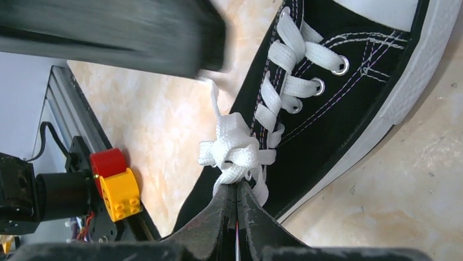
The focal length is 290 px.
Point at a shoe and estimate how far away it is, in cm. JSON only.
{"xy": [352, 47], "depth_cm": 13.1}
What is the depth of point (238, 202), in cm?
11.5
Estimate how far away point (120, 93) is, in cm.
36.7
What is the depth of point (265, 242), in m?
0.075
